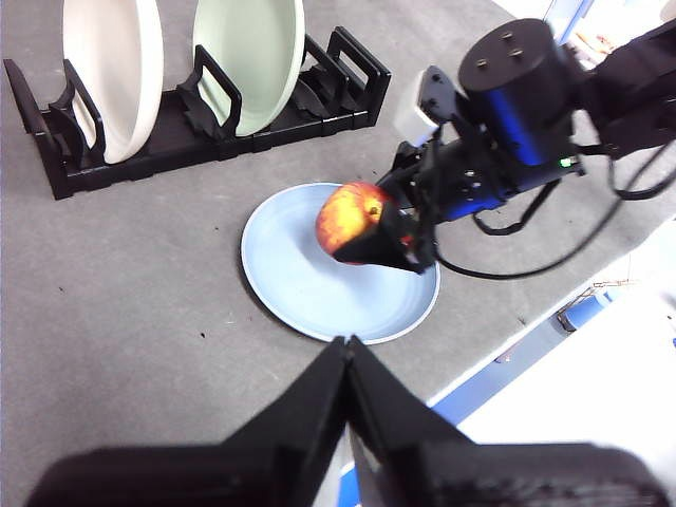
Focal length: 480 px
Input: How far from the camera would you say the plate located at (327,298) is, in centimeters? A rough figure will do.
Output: Roughly 45 centimeters from the viewpoint.
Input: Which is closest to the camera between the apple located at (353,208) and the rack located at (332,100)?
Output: The apple is closest.
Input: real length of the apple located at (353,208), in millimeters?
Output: I'd put the apple located at (353,208) at 72 millimeters.
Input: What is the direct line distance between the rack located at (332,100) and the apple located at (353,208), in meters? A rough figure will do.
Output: Straight line: 0.26 meters.
